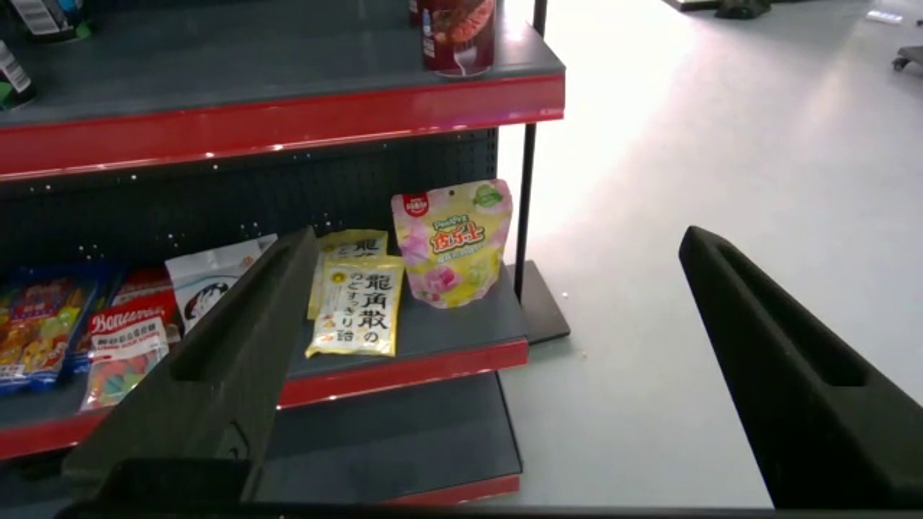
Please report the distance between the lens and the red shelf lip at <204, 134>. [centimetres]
40.2 cm
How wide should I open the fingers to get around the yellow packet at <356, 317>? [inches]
4.7 in
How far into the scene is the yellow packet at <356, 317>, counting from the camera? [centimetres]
75.2 cm
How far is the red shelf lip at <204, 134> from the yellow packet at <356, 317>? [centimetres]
40.5 cm
